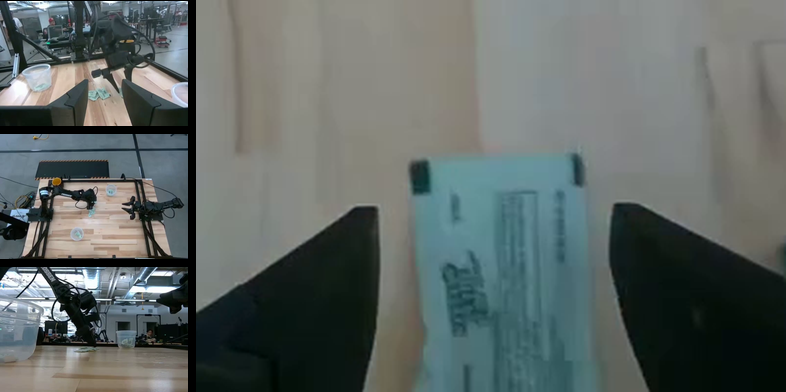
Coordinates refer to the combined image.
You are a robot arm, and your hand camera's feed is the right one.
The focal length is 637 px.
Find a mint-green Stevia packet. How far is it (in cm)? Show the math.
Position in the image: (496, 291)
Edges: (422, 311), (591, 311)
Size in the image = 591 - 422 = 169 px
True size ~ 3.1 cm
Distance = focal length * true size / size in the image = 637 * 3.1 / 169 = 11.7 cm
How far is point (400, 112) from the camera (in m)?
0.131
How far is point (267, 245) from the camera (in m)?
0.129
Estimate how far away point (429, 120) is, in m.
0.129
